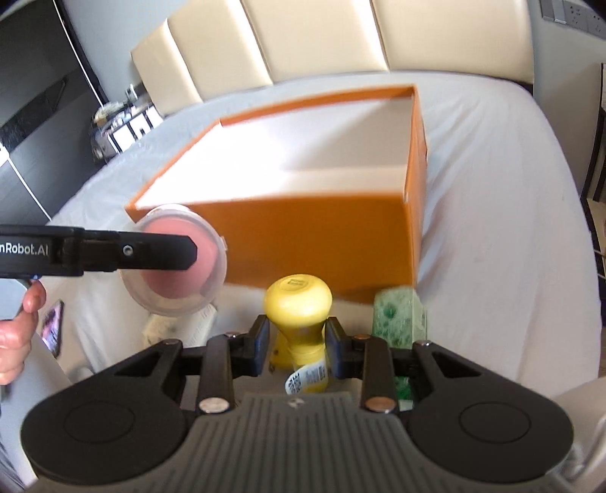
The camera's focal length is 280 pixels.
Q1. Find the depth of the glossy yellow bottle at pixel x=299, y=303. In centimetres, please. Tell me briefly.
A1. The depth is 13.1 centimetres.

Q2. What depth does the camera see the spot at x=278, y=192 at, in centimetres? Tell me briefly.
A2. 40.0 centimetres from the camera.

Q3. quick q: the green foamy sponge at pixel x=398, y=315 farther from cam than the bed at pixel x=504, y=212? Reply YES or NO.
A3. NO

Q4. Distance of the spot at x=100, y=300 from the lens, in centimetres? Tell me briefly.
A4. Its depth is about 37.2 centimetres.

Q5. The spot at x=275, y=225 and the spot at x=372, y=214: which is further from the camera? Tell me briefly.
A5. The spot at x=275, y=225, by depth.

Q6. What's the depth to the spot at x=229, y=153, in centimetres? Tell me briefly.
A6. Looks like 42.4 centimetres.

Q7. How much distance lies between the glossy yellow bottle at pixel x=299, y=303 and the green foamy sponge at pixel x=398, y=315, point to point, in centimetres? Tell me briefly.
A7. The distance is about 8.4 centimetres.

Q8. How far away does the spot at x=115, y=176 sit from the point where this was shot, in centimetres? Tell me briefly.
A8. It's about 90.2 centimetres away.

